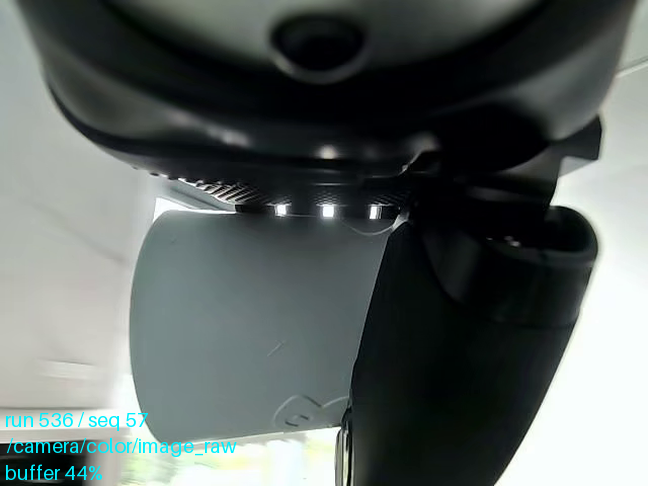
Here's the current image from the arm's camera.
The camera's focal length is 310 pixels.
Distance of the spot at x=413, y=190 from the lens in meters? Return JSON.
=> {"answer_m": 0.067}
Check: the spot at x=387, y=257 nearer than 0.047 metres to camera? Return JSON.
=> {"answer": false}
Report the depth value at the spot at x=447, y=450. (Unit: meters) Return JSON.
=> {"answer_m": 0.078}
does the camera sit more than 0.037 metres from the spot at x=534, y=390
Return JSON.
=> {"answer": true}
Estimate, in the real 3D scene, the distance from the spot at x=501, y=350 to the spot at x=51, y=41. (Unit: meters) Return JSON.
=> {"answer_m": 0.094}
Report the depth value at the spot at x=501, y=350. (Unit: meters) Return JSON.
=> {"answer_m": 0.066}
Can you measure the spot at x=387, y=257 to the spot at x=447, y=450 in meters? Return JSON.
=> {"answer_m": 0.051}
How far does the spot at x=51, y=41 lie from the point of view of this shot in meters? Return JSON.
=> {"answer_m": 0.041}
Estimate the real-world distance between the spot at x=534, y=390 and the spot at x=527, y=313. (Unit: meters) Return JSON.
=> {"answer_m": 0.020}
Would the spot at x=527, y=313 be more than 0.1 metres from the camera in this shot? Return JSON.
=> {"answer": false}
